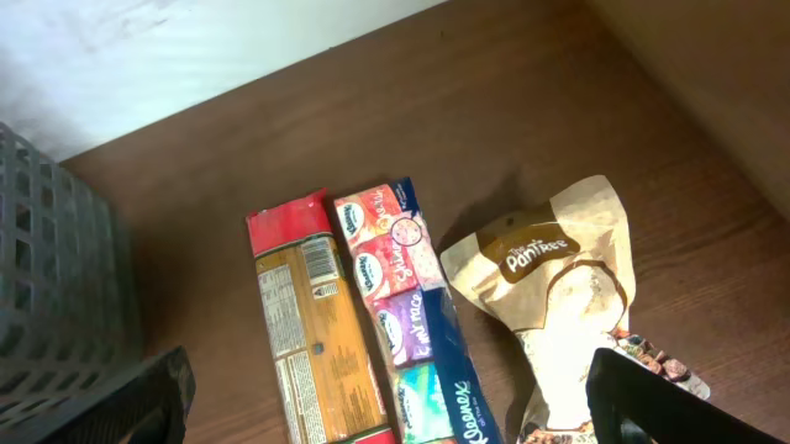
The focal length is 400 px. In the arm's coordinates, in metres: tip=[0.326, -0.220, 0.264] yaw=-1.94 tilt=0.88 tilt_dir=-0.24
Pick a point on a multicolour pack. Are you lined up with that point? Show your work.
Multicolour pack: at (442, 407)
Where the gripper would land, going straight down: (437, 394)
Gap right in the picture: about 0.003 m
Gap up in the picture: about -0.008 m
Picture right, in the arm's axes = (cos(yaw), sin(yaw)) = (cos(-1.94), sin(-1.94)) = (-0.361, -0.933)
Picture up, in the arm's axes = (-sin(yaw), cos(yaw)) = (0.933, -0.361)
Move = gap right * picture right + gap up * picture up = 0.003 * (-0.361, -0.933) + (-0.008) * (0.933, -0.361) = (-0.009, 0.000) m
Target = tip + move = (0.326, -0.220) + (-0.009, 0.000) = (0.317, -0.220) m
Length of the move = sqrt((-0.009)^2 + 0.000^2) = 0.009 m
Lined up (within 0.02 m)? 0.009 < 0.02, so yes
